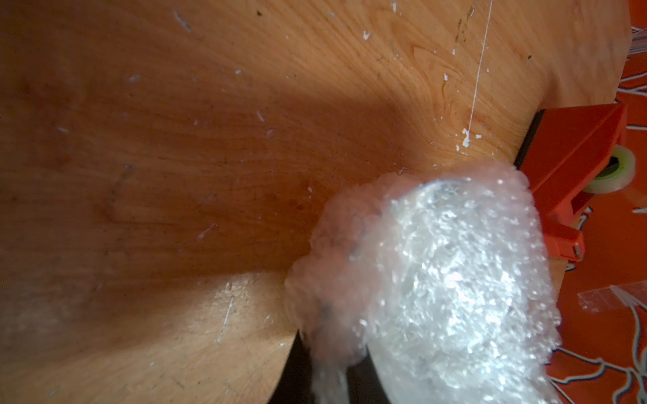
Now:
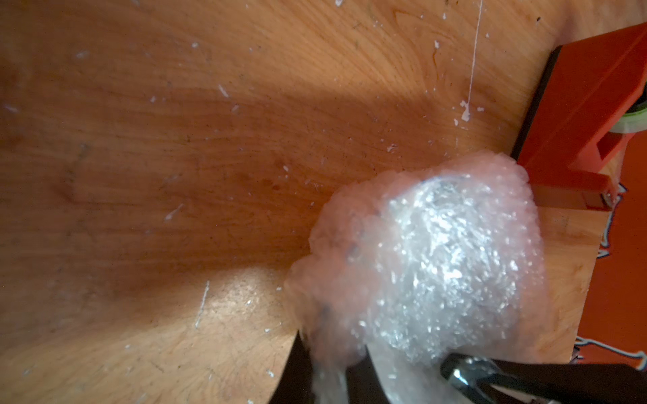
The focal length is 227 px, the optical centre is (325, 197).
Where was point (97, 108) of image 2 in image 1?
[144, 130]
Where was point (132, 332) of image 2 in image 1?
[158, 350]
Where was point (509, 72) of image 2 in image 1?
[504, 103]
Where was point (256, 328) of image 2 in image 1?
[272, 343]
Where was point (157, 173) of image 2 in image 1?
[194, 193]
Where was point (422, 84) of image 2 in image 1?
[431, 113]
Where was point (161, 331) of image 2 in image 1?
[185, 347]
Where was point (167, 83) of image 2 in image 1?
[210, 108]
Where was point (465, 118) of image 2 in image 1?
[465, 144]
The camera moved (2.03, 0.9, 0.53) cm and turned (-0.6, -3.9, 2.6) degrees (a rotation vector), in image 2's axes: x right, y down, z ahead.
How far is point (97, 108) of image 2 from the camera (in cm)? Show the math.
Same point in image 1: (144, 130)
Lens distortion: small
Without the rotation = (144, 130) rotated by (0.6, 3.9, -2.6) degrees = (165, 138)
Parallax in x = 165 - 97 = 68 px
Pixels from centre = 165 - 325 = -160 px
Depth = (focal length · move right - pixels from centre · move ahead) / parallax = (227 · 2.03 - (-160) · 0.53) / 68 = (460.81 - (-84.8)) / 68 = 545.61 / 68 = 8.0 cm
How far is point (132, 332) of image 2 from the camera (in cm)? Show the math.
Same point in image 1: (158, 350)
Lens distortion: small, but non-square pixels can throw off triangulation
Estimated depth ≈ 9.6 cm
